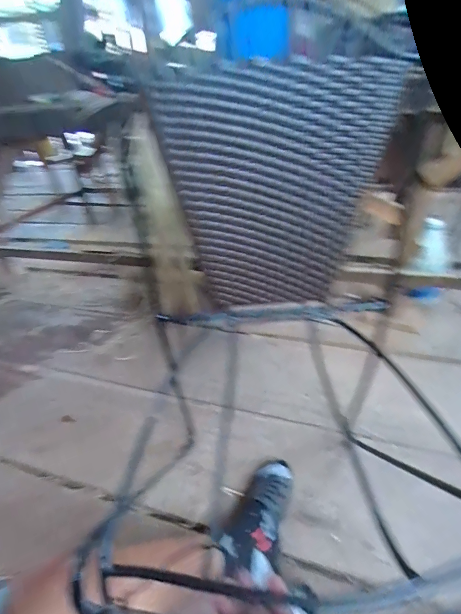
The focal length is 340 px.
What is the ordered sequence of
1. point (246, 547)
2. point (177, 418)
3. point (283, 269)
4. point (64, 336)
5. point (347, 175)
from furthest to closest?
point (64, 336)
point (177, 418)
point (246, 547)
point (283, 269)
point (347, 175)

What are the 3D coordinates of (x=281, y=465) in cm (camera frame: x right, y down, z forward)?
(11.3, 35.5, 77.2)

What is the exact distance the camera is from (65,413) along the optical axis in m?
1.017

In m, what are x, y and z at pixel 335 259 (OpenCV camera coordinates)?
(0.172, -0.078, 0.563)

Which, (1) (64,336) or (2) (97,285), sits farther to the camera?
(2) (97,285)

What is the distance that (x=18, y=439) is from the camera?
95.5 cm

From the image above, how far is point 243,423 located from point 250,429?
0.099ft

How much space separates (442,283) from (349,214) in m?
0.719

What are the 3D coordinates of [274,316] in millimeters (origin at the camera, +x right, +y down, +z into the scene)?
(79, 17, 615)

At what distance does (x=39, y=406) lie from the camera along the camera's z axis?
40.29 inches

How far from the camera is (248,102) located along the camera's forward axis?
470mm

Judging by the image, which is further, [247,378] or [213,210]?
[247,378]

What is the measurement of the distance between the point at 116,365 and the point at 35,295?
712 mm

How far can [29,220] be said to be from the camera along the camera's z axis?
226.3 cm

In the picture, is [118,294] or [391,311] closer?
[391,311]

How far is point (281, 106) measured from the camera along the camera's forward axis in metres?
0.475

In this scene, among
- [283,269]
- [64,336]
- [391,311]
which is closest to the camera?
[283,269]

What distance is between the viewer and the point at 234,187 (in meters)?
0.497

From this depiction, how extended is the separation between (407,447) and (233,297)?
0.626 metres

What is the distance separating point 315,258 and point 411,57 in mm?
291

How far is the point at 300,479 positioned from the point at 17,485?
0.698 meters

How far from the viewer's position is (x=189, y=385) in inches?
42.10

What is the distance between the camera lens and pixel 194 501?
78.0 centimetres
